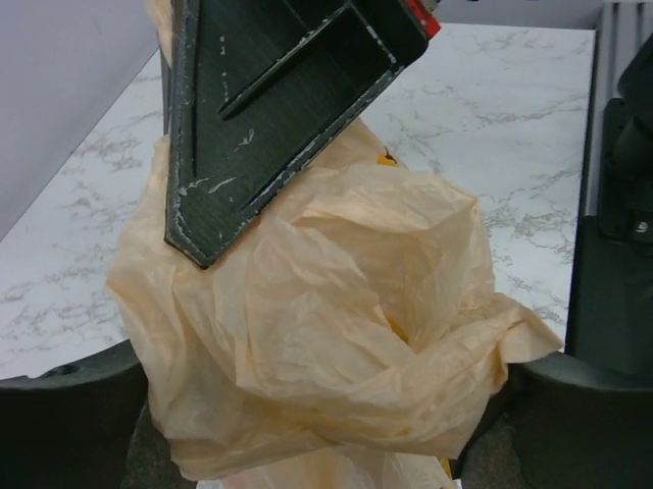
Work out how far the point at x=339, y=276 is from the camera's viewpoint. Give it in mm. 92 mm
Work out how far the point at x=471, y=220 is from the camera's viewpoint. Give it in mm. 97 mm
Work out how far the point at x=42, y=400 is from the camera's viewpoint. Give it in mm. 60 mm
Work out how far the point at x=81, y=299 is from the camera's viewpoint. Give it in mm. 477 mm
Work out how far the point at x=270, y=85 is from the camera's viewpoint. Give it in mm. 107 mm
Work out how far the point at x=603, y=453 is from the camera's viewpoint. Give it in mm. 68 mm
